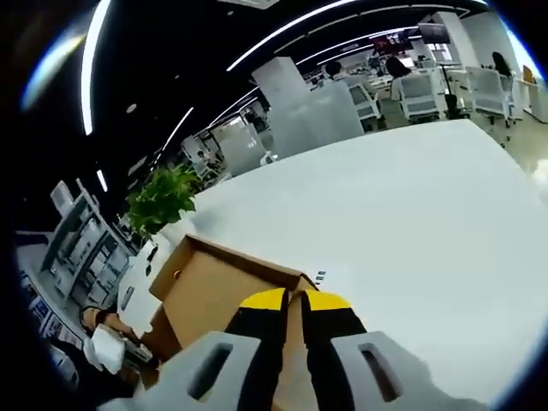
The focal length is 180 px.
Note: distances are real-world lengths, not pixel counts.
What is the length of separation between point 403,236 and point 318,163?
0.439 metres

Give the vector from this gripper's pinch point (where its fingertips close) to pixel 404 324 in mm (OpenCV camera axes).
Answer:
(128, 83, 20)

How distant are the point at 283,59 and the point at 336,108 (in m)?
4.689

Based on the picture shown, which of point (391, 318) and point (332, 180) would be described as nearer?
point (391, 318)

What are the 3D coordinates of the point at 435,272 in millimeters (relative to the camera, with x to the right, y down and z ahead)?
(198, 85, 170)

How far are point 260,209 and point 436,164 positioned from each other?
51.6 centimetres

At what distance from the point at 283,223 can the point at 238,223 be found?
201 mm

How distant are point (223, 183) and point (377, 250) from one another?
1.087 meters

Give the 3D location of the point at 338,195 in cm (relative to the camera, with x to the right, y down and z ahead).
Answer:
(12.1, -3.2, 41.8)

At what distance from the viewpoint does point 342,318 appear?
7.3 centimetres

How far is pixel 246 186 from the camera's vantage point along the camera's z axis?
84.1 centimetres

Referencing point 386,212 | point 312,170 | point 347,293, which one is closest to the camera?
point 347,293

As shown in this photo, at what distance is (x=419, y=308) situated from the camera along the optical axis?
15.1 centimetres

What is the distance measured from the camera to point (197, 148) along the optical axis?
4349mm

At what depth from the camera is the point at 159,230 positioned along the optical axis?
0.588 meters

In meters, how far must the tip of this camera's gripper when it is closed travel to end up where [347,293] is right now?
0.140

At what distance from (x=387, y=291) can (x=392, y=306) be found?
2.5 cm

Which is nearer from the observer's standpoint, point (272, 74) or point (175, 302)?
point (175, 302)

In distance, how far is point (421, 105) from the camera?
1380 millimetres

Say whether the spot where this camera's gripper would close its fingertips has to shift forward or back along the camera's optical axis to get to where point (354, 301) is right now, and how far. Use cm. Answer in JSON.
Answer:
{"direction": "forward", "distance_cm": 8.4}

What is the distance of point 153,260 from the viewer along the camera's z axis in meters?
0.794

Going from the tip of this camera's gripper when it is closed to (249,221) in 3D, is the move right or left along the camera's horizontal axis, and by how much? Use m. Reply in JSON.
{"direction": "left", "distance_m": 0.129}

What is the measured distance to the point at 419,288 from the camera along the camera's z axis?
0.171m

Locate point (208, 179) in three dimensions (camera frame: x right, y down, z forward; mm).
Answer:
(-2036, -762, 4274)

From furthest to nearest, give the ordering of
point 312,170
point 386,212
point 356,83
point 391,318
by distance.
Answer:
1. point 356,83
2. point 312,170
3. point 386,212
4. point 391,318

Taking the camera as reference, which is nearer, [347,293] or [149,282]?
[347,293]

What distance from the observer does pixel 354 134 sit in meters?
0.714
